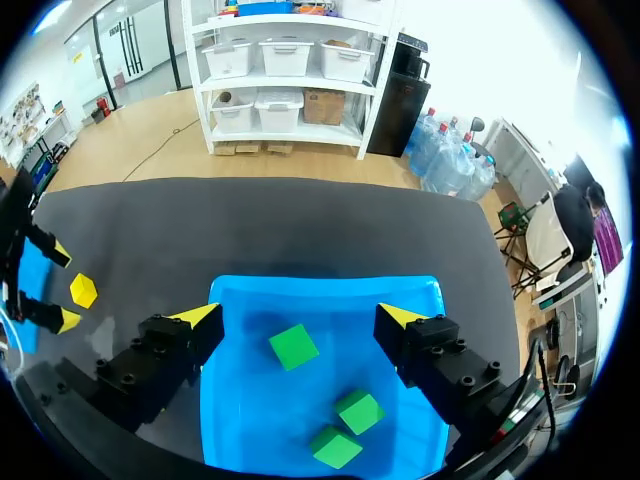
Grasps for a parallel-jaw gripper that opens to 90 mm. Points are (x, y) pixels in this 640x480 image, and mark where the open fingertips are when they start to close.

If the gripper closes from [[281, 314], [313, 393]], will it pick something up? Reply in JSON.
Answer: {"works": false, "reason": "blocked"}

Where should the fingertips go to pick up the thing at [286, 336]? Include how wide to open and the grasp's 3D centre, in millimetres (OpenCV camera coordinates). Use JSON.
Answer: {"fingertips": [[267, 368], [324, 335]], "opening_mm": 59, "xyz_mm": [-10, 103, 162]}

